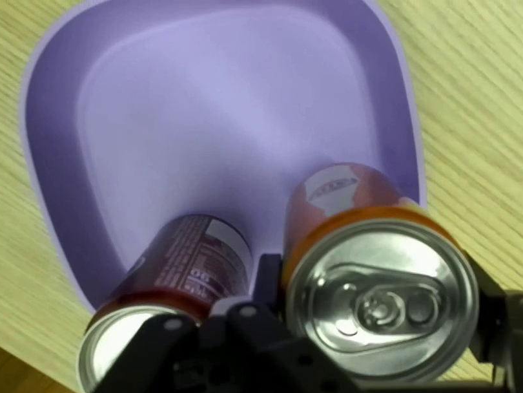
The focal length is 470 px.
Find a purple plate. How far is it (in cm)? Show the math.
Location: (195, 99)
Edge pixels: (31, 175), (403, 56)
Apparent size = sqrt((403 - 31)**2 + (175 - 56)**2) = 391 px
Actual size ~ 18.1 cm
Distance = focal length * actual size / apparent size = 470 * 18.1 / 391 = 21.8 cm
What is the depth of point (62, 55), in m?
0.22
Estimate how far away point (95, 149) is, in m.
0.25
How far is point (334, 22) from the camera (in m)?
0.22
